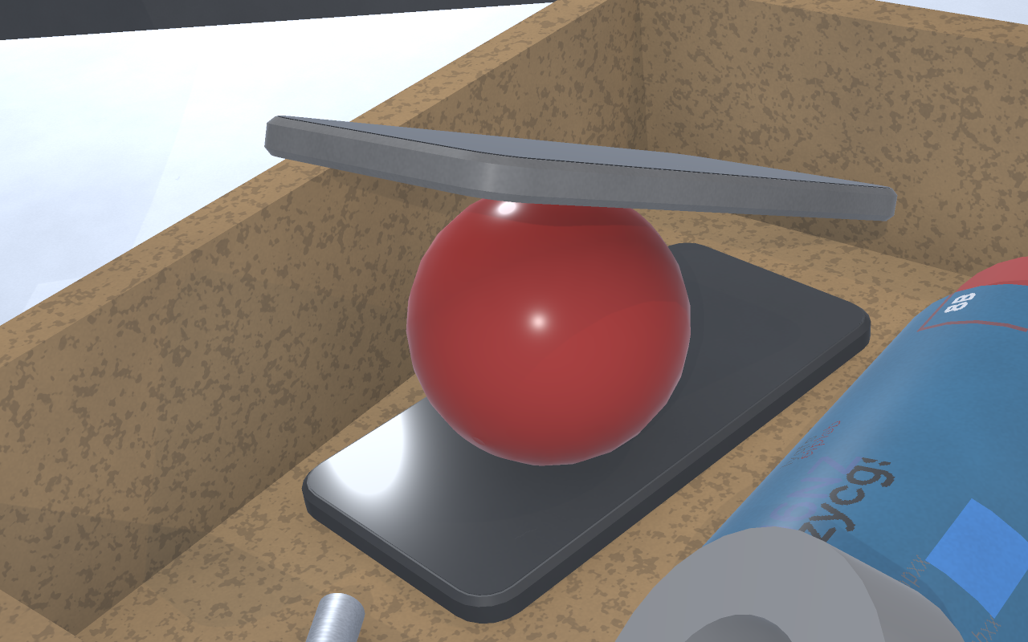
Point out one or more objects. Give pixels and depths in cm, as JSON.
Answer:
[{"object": "ball", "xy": [548, 328], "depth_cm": 32.0}]

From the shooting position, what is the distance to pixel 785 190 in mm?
330

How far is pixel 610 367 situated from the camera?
1.061ft

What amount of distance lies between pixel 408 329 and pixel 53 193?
244mm

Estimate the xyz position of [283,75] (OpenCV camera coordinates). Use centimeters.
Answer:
(-9.4, -10.0, 60.8)

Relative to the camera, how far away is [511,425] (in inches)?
12.99

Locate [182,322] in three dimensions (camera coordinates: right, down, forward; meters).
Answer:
(-0.075, 0.000, 0.340)

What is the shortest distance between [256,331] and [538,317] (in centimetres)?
7.8

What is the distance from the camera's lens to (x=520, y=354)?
12.64 inches

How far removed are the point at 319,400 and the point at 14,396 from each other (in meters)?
0.093

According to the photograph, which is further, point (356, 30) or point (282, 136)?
point (356, 30)

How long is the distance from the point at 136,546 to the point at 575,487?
10.3 centimetres

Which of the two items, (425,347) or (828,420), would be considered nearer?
(828,420)

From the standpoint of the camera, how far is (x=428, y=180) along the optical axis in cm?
27.4

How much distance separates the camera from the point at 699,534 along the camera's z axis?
1.141 feet

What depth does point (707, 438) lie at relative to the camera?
36.4cm

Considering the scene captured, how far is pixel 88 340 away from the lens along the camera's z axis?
32.0 centimetres

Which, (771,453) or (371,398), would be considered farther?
(371,398)
